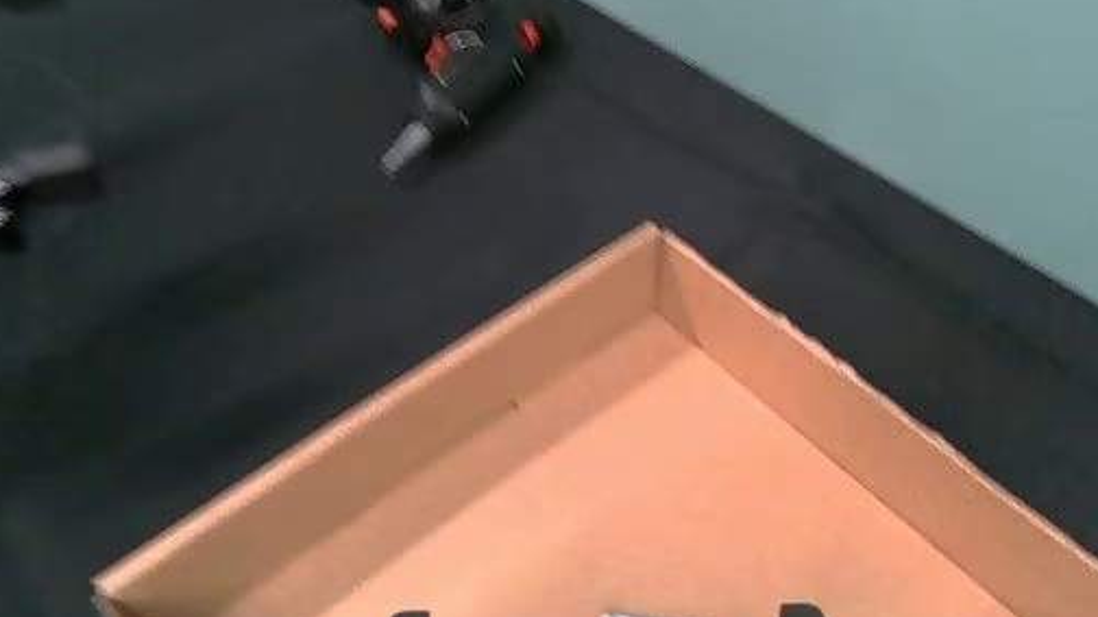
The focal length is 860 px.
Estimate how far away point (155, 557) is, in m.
0.227
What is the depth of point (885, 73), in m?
0.656
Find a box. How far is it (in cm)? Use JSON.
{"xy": [637, 443], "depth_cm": 28.5}
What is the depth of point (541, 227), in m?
0.353
